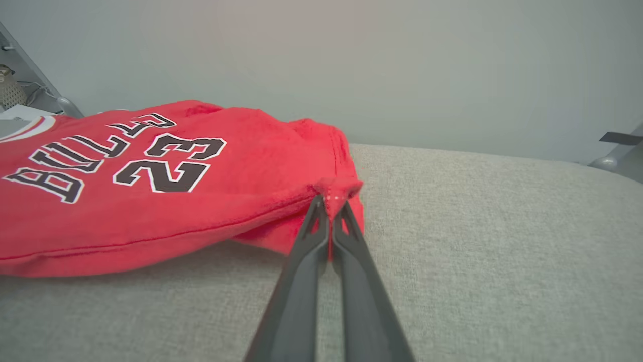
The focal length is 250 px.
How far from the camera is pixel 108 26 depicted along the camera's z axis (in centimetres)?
40.7

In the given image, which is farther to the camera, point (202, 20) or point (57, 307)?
point (202, 20)

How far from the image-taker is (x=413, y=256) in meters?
0.17

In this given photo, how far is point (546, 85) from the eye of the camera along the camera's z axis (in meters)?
0.34

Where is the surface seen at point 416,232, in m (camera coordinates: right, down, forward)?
(0.071, 0.039, 0.184)

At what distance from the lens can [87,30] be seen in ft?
1.38

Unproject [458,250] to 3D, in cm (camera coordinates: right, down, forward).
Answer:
(9.8, 5.0, 17.5)

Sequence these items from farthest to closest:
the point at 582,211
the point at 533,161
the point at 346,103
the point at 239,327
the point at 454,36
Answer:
the point at 346,103, the point at 454,36, the point at 533,161, the point at 582,211, the point at 239,327

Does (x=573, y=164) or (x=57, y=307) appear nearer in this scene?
(x=57, y=307)

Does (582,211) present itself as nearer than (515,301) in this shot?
No

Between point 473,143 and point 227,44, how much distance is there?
45.6cm

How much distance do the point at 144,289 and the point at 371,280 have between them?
158 mm

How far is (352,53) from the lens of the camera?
367mm

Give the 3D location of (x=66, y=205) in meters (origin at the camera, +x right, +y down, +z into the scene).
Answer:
(-0.198, 0.020, 0.182)

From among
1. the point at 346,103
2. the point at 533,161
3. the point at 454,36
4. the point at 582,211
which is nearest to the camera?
the point at 582,211

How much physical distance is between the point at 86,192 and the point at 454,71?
17.90 inches

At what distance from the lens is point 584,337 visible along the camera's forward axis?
0.448 ft

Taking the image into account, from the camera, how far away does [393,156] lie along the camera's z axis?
26.0 centimetres

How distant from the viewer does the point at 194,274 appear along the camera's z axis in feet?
0.53

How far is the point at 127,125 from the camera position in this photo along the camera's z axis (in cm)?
28.1

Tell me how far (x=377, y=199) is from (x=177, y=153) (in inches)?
7.73

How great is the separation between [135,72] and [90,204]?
0.41 m

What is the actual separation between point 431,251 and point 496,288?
0.04 metres
